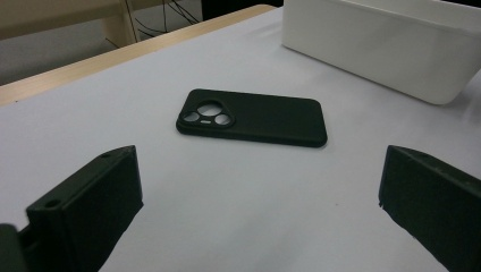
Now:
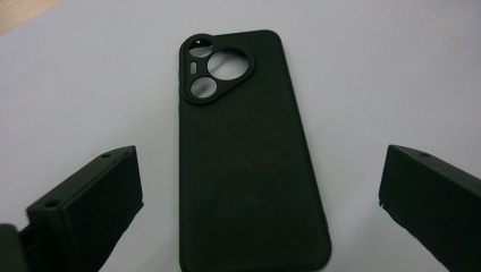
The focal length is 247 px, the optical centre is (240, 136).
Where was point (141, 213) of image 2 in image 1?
hidden
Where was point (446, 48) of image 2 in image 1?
[335, 105]
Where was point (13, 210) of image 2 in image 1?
[46, 180]
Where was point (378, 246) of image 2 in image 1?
[286, 203]
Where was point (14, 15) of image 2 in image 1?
[57, 76]
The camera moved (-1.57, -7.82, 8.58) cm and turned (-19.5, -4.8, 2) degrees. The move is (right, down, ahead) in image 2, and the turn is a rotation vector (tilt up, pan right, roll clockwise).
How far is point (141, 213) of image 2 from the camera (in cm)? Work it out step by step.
Match in image 1: hidden, so can't triangulate
Estimated depth ≈ 14.8 cm
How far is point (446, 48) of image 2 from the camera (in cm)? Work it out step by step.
Match in image 1: (335, 105)
Lens distortion: small
Corrected for the turn = (335, 105) rotated by (19.5, 4.8, -2) degrees = (370, 4)
Shift in x = 370 − 446 = -76 px
Pixels from centre = 370 − 240 = 130 px
Depth = (focal length × move right − pixels from centre × move ahead) ÷ shift = (247 × (-1.57) − 130 × 8.58) ÷ (-76) = (-387.79 − 1115.4) ÷ (-76) = -1503.19 ÷ (-76) = 19.8 cm
